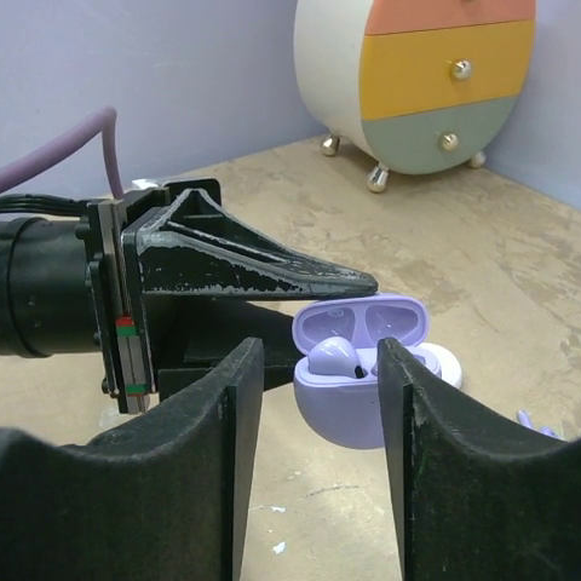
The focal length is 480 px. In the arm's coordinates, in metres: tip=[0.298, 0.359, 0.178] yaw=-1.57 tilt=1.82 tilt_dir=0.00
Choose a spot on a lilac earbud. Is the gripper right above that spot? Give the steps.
Lilac earbud: at (333, 357)
Spot straight below the gripper: (326, 576)
Gap right in the picture ≈ 0.004 m
Gap up in the picture ≈ 0.003 m
Picture right, in the arm's axes = (cos(yaw), sin(yaw)) = (cos(-1.57), sin(-1.57)) = (0.001, -1.000)
Picture up, in the arm's axes = (-sin(yaw), cos(yaw)) = (1.000, 0.001)
Move = gap right × picture right + gap up × picture up = 0.004 × (0.001, -1.000) + 0.003 × (1.000, 0.001) = (0.003, -0.004) m
New position = tip + move = (0.298, 0.359) + (0.003, -0.004) = (0.301, 0.355) m
Length of the move = √(0.003² + (-0.004)²) = 0.005 m
Lined up (within 0.02 m)? 0.005 < 0.02, so yes
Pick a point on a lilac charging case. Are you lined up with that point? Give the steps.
Lilac charging case: at (338, 406)
Spot straight below the gripper: (326, 576)
Gap right in the picture ≈ 0.005 m
Gap up in the picture ≈ -0.009 m (measured parallel to the ground, though from here the point appears above the landing spot)
Picture right, in the arm's axes = (cos(yaw), sin(yaw)) = (cos(-1.57), sin(-1.57)) = (0.001, -1.000)
Picture up, in the arm's axes = (-sin(yaw), cos(yaw)) = (1.000, 0.001)
Move = gap right × picture right + gap up × picture up = 0.005 × (0.001, -1.000) + (-0.009) × (1.000, 0.001) = (-0.009, -0.005) m
New position = tip + move = (0.298, 0.359) + (-0.009, -0.005) = (0.289, 0.354) m
Length of the move = √((-0.009)² + (-0.005)²) = 0.010 m
Lined up (within 0.02 m)? 0.010 < 0.02, so yes
